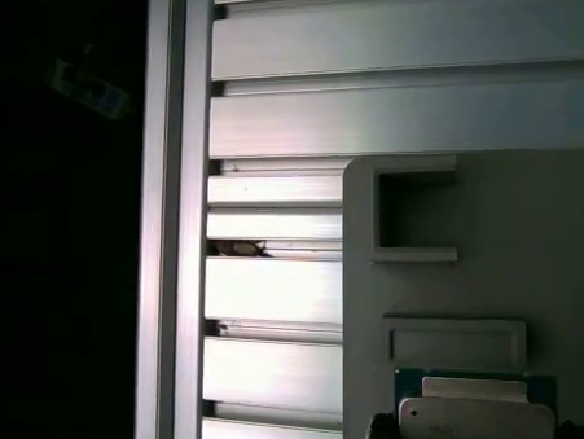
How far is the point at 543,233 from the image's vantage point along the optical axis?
0.204m

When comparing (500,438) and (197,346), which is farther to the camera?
(197,346)

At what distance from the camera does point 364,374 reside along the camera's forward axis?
0.215 metres

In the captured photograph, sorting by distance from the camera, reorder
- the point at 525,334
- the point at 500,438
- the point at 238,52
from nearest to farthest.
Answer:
the point at 500,438 → the point at 525,334 → the point at 238,52

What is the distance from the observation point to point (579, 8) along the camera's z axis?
0.688 ft

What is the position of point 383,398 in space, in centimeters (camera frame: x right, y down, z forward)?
(3.8, 7.5, 21.1)

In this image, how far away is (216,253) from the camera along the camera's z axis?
0.240 m

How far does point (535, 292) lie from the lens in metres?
0.203

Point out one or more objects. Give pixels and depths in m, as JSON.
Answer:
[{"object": "table", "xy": [466, 52], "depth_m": 0.220}]

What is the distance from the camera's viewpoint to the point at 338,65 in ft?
0.764

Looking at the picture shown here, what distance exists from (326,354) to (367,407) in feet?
0.091

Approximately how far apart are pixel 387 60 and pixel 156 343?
0.164 metres

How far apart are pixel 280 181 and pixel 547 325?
12.7cm

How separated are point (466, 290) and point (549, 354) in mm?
40

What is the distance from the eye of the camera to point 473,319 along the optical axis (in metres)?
0.206

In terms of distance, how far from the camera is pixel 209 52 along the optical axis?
0.243m

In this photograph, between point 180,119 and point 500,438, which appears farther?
point 180,119

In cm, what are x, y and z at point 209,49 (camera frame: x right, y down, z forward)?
(-3.9, -7.9, 24.3)
